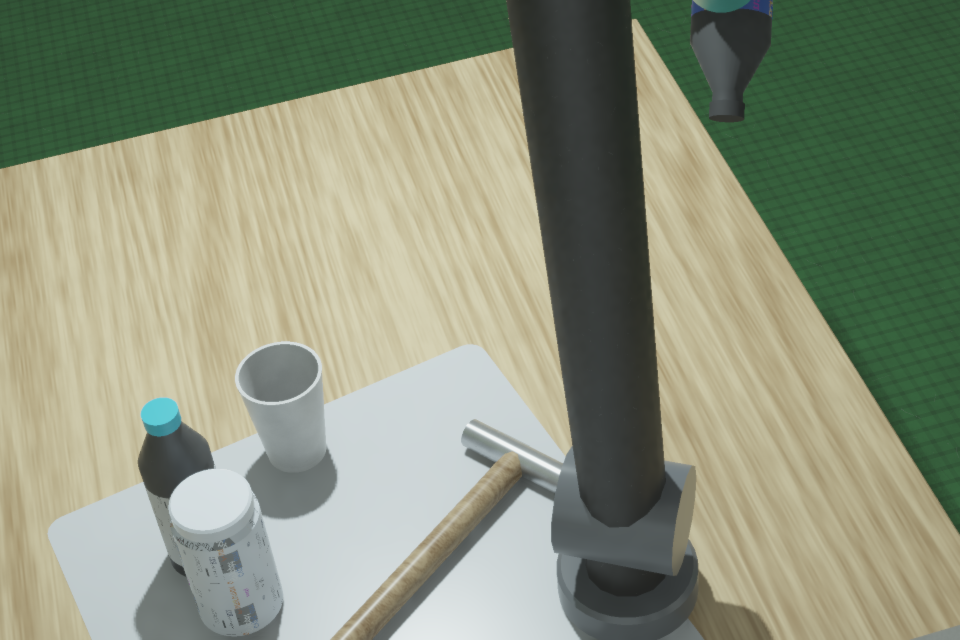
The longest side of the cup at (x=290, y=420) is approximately 0.4 ft.
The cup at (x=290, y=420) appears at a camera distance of 4.8 ft.
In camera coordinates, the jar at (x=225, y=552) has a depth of 4.4 ft.
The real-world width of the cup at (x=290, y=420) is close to 0.2 ft.
